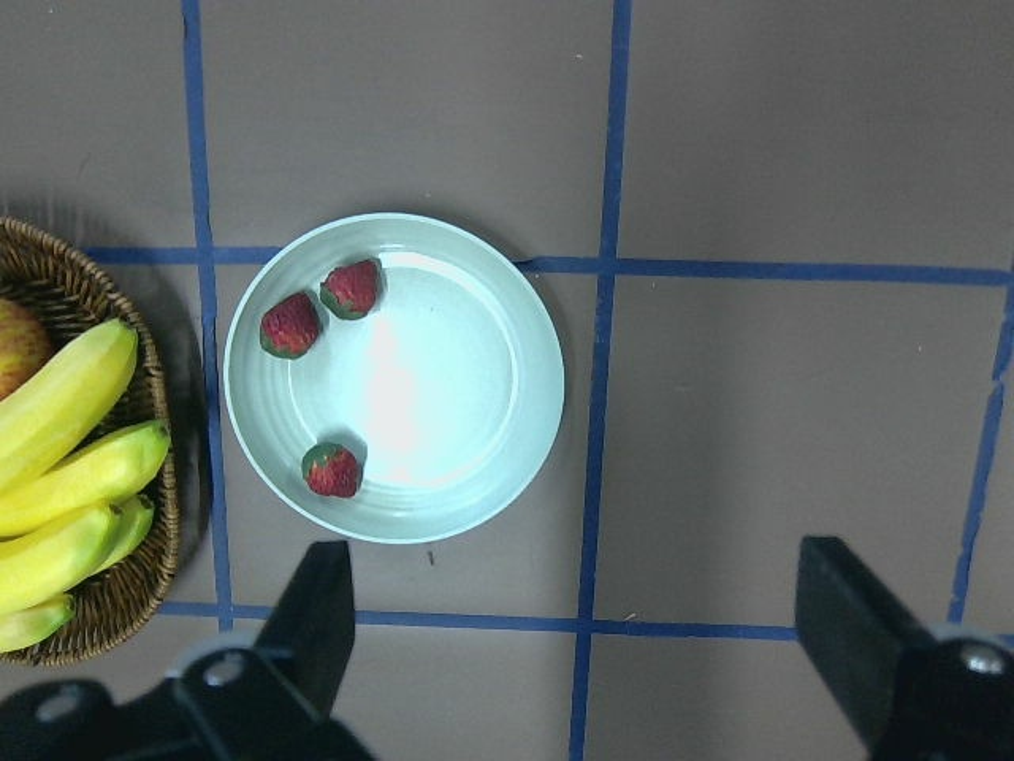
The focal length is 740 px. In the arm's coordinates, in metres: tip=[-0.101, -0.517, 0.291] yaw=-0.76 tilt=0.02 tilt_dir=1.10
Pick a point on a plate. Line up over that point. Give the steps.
Plate: pixel (441, 387)
Where the gripper would land: (553, 357)
Gap right in the image ≈ -0.068 m
Gap up in the image ≈ -0.019 m
Image right, in the arm's axes = (cos(yaw), sin(yaw)) = (cos(-0.76), sin(-0.76)) = (0.725, -0.689)
Image up, in the arm's axes = (-sin(yaw), cos(yaw)) = (0.689, 0.725)
Move = gap right · image right + gap up · image up = -0.068 · (0.725, -0.689) + (-0.019) · (0.689, 0.725) = (-0.062, 0.033) m
New position = tip + move = (-0.101, -0.517) + (-0.062, 0.033) = (-0.163, -0.484) m
Distance to move = √((-0.062)² + 0.033²) = 0.070 m
Lined up before the move (within 0.02 m)? 0.070 ≥ 0.02, so no
